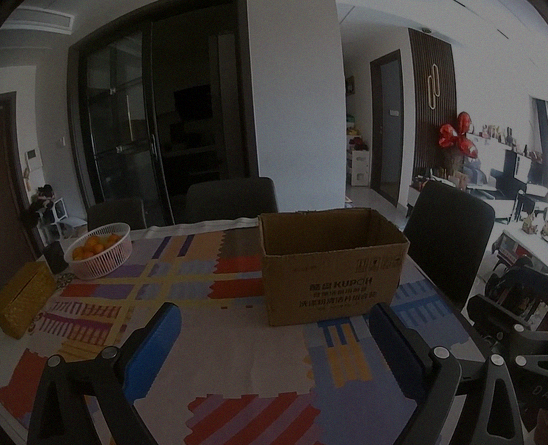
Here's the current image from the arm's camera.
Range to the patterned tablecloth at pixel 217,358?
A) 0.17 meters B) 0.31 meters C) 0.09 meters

B

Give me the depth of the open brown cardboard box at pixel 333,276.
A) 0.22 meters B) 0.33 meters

B

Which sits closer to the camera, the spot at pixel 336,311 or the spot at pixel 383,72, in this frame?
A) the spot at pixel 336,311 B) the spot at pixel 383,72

A

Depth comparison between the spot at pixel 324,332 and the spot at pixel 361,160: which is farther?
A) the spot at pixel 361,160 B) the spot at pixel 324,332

A

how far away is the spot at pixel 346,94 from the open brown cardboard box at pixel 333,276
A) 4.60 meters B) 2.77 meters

A

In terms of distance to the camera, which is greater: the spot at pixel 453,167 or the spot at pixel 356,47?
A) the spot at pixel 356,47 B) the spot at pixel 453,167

A

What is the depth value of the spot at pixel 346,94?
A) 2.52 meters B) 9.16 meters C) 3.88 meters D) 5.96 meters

C

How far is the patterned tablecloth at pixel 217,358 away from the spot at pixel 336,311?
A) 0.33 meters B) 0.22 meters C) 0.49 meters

B

